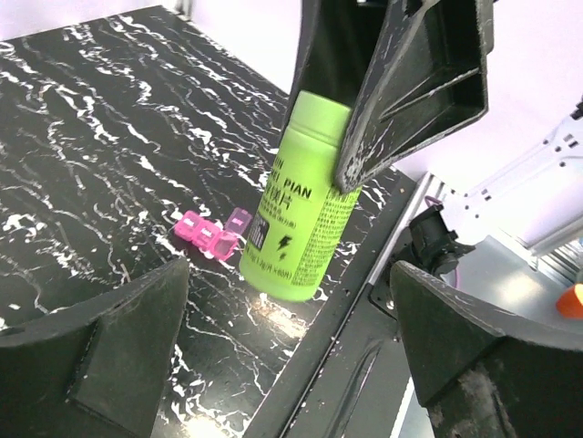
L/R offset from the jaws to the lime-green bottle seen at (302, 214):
7 mm to the right
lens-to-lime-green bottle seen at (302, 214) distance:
182 mm
